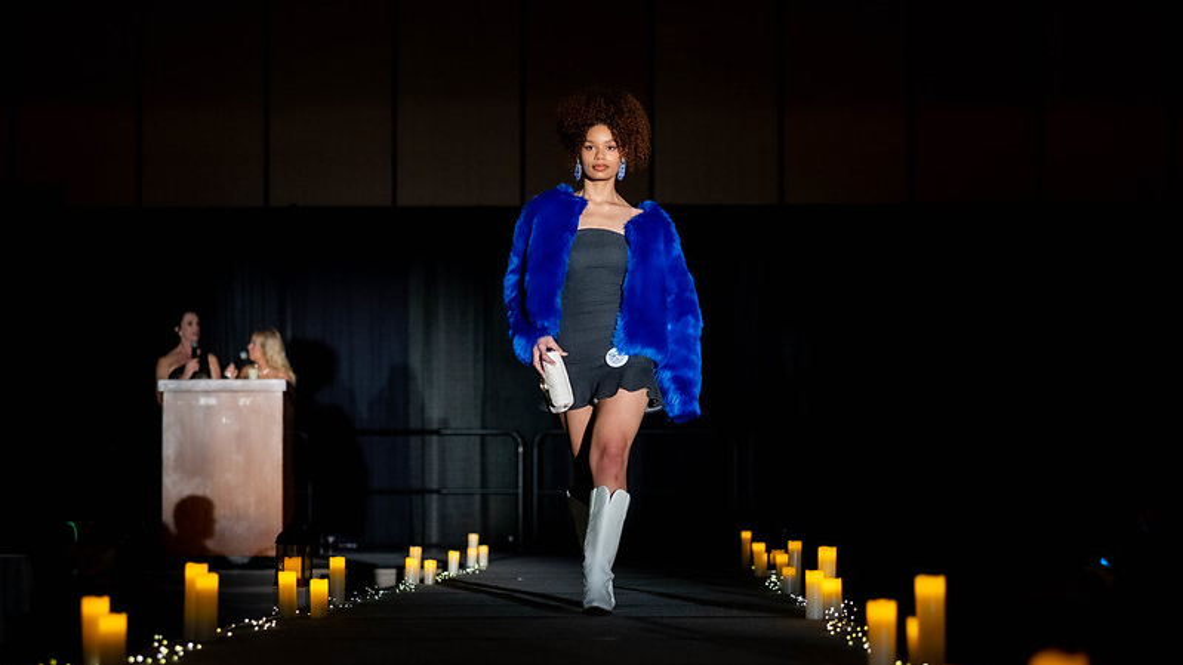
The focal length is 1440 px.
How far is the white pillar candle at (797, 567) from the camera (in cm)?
578.1
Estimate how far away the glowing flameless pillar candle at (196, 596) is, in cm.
384.0
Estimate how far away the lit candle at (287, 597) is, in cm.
446.5
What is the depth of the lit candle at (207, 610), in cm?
383.2
